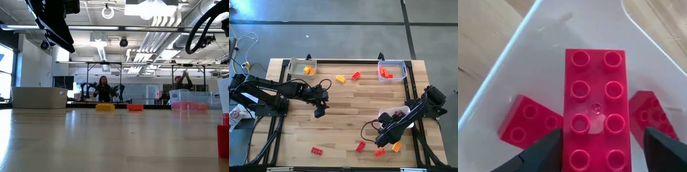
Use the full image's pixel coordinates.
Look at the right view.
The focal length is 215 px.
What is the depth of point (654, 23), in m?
0.218
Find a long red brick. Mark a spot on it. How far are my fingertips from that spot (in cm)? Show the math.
Where the fingertips would meet: at (605, 136), depth: about 10.9 cm
Long red brick: at (595, 114), depth: about 10.3 cm
Ahead = object depth - fingertip depth = 10.3 - 10.9 = -0.6 cm
Right of the fingertips: about -0.6 cm
Down from the fingertips: about -1.1 cm
Distance = sqrt(ahead^2 + right^2 + down^2) = sqrt((-0.6)^2 + (-0.6)^2 + (-1.1)^2) = 1.4 cm
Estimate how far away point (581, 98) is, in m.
0.103
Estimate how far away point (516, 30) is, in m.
0.154
